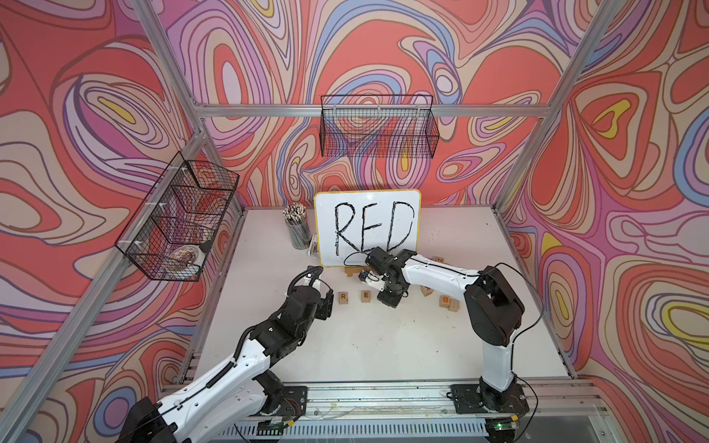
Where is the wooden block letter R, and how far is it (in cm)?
(343, 298), 91.8 cm
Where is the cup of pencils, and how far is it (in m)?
(295, 215), 0.947 m
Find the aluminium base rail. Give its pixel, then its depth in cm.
(285, 411), 72.9 cm
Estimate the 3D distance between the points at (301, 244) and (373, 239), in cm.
30.2
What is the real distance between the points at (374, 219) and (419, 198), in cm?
16.2
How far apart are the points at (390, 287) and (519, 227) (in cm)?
69.9
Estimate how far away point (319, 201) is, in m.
0.871
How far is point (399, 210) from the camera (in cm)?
88.9
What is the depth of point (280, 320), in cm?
61.0
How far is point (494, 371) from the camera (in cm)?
60.9
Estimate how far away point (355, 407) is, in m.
0.743
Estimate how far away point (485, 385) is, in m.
0.652
